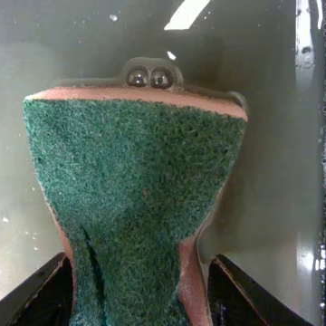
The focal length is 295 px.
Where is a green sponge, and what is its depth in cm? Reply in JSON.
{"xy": [134, 182], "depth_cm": 6.9}
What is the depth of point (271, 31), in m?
0.08
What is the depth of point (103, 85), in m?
0.09
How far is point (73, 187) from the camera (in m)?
0.07
